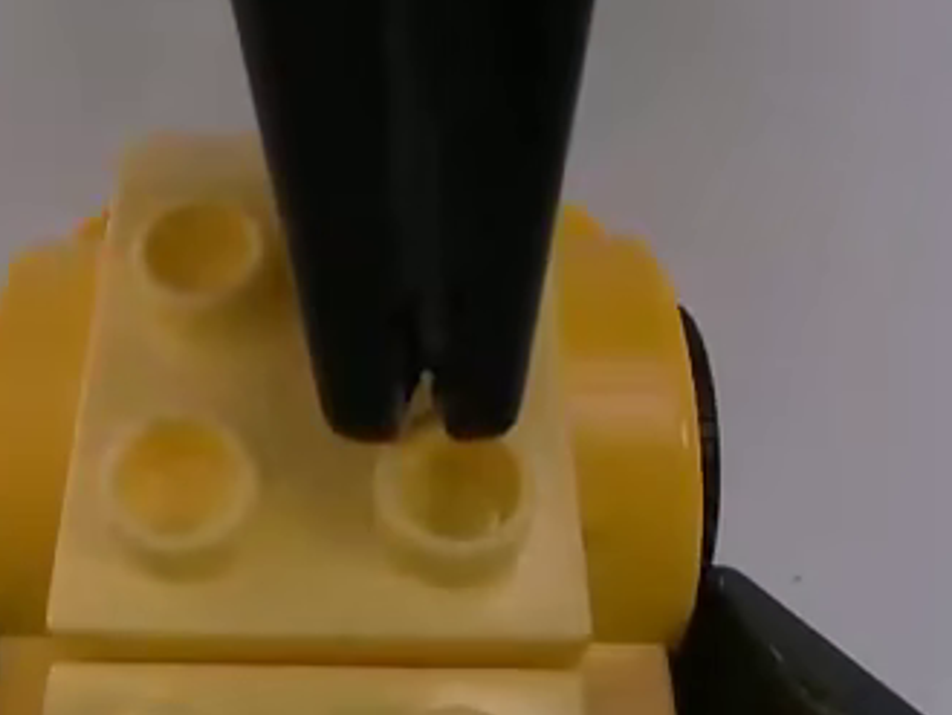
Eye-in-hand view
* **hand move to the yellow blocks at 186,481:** 8 mm to the left / 28 mm up / 14 mm back.
